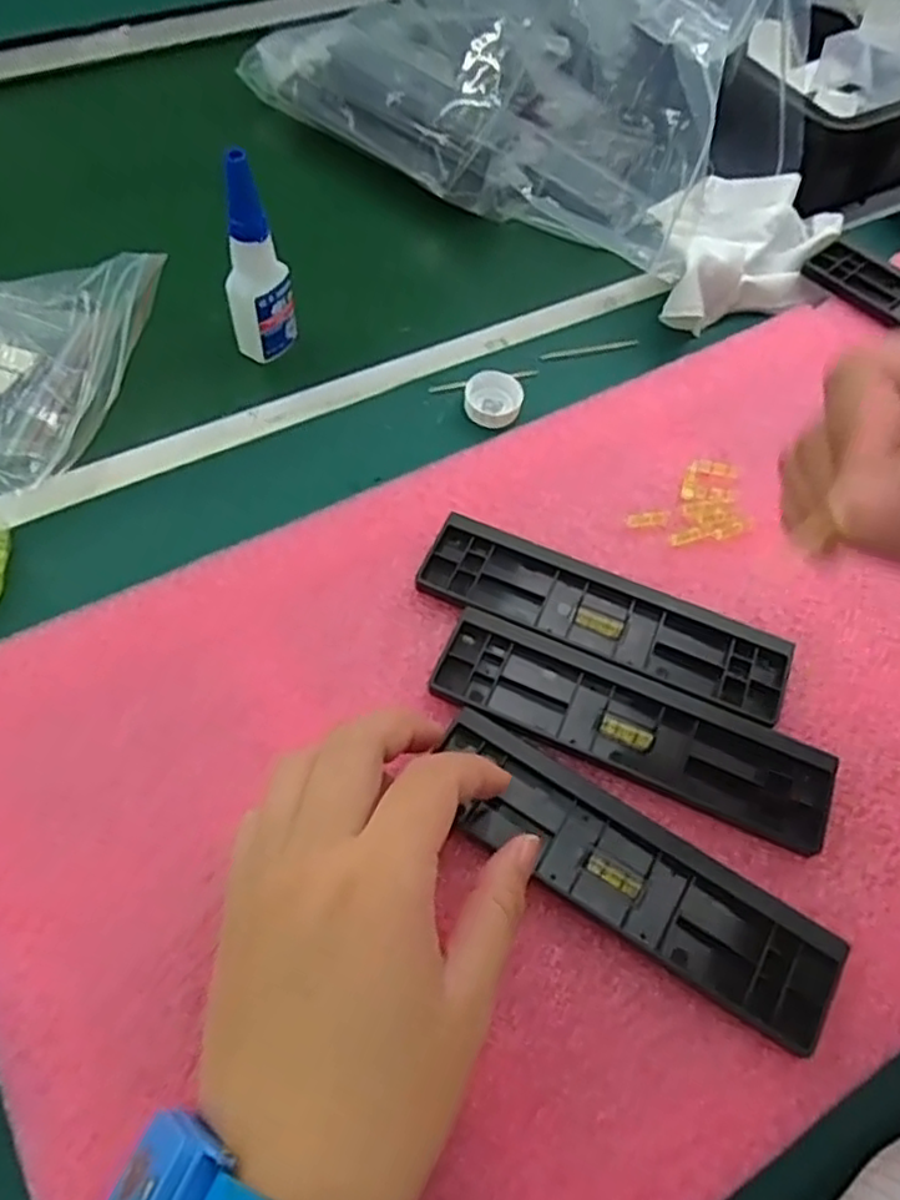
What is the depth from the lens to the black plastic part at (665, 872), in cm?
29.1
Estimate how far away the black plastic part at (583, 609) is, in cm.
34.7
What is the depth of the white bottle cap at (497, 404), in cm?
43.2
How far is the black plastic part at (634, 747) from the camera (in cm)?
32.1
